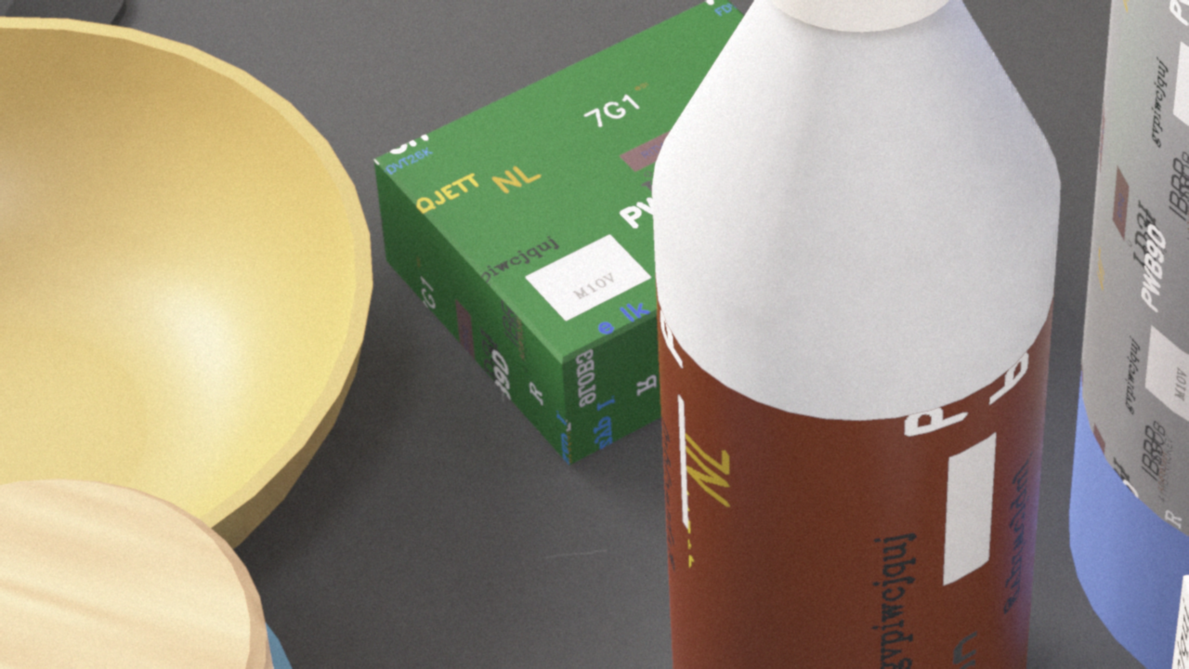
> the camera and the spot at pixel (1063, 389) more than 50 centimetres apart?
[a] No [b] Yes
b
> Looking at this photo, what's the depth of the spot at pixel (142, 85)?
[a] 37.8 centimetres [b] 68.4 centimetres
b
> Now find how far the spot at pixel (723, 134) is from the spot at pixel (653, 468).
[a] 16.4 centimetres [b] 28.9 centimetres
a
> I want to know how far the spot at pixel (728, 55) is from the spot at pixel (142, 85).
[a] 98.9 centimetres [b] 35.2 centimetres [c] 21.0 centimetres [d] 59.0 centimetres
c
